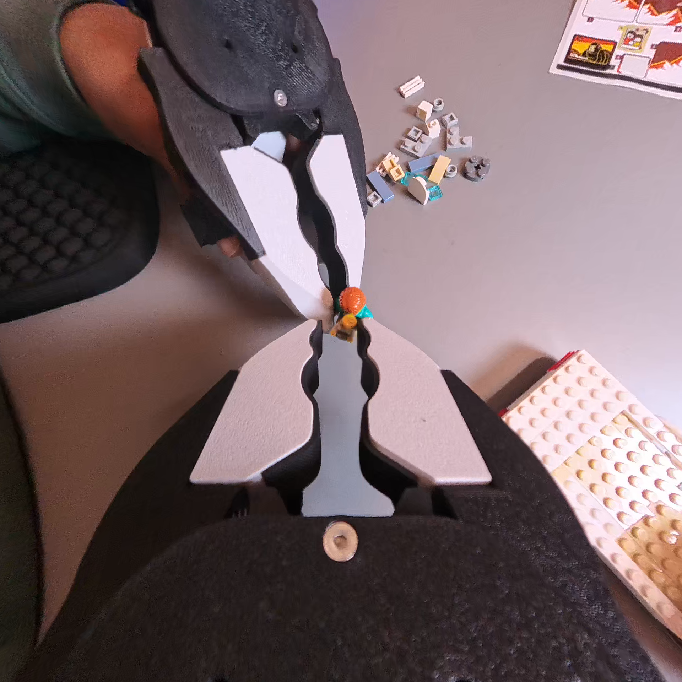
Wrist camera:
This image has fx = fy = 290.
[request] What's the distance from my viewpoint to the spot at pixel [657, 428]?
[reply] 13.7 centimeters.
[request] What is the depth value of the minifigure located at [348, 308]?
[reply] 13.3 centimeters.
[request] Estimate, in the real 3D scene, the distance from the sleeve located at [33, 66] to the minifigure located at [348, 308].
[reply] 19.5 centimeters.
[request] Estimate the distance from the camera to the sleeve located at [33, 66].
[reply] 14.0 centimeters.
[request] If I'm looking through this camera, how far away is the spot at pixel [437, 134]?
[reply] 19.8 centimeters.
